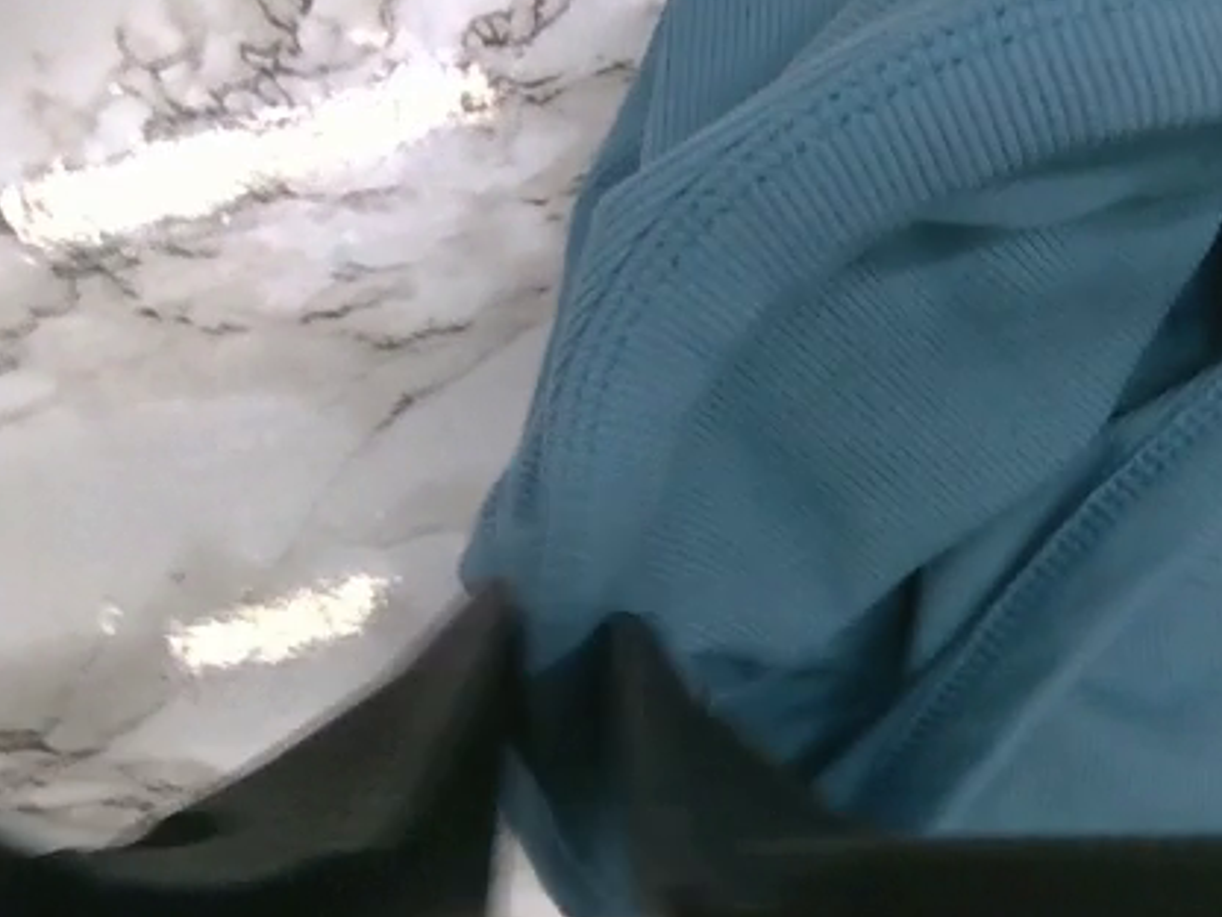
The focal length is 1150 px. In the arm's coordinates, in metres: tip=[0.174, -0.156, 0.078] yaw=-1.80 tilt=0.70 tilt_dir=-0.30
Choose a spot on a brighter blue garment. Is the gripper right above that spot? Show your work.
Brighter blue garment: pixel (1035, 401)
Spot straight below the gripper: (552, 641)
Error right in the picture ≈ 0.072 m
Error up in the picture ≈ 0.028 m
Picture right, in the arm's axes = (cos(yaw), sin(yaw)) = (cos(-1.80), sin(-1.80)) = (-0.227, -0.974)
Picture up, in the arm's axes = (-sin(yaw), cos(yaw)) = (0.974, -0.227)
Move = error right · picture right + error up · picture up = 0.072 · (-0.227, -0.974) + 0.028 · (0.974, -0.227) = (0.011, -0.076) m
Target = tip + move = (0.174, -0.156) + (0.011, -0.076) = (0.185, -0.232) m
Distance to move = √(0.011² + (-0.076)²) = 0.077 m
Lined up (within 0.02 m)? 0.077 ≥ 0.02, so no
